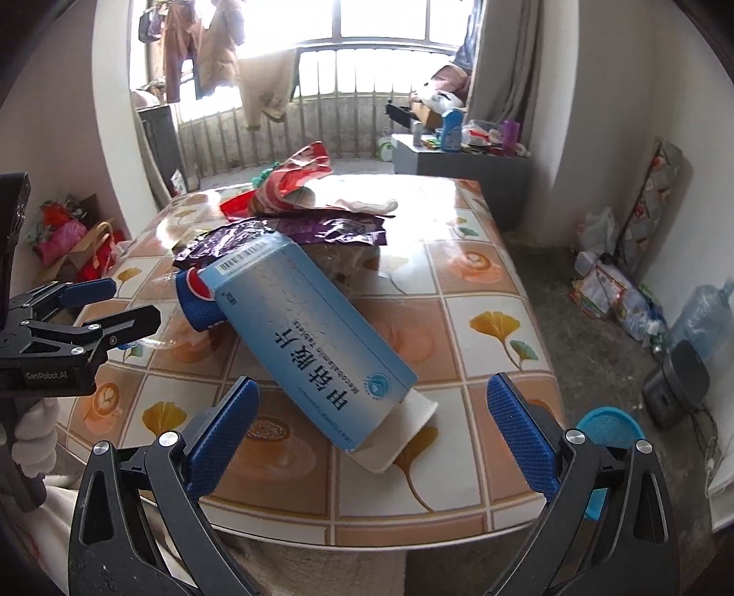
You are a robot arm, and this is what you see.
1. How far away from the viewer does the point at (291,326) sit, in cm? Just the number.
16.9
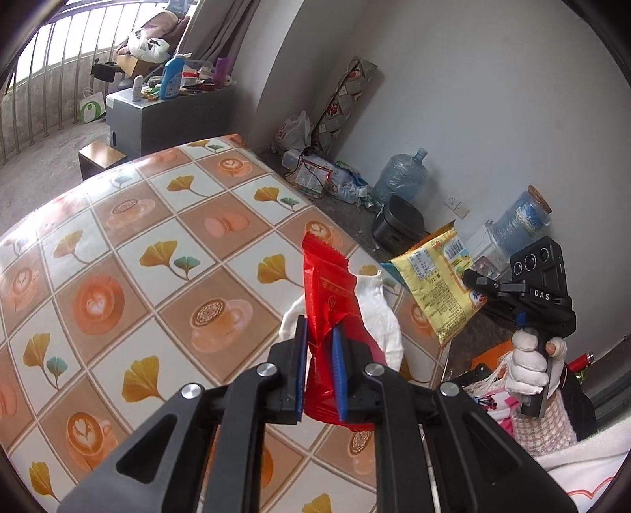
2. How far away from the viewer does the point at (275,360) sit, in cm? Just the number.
9.0
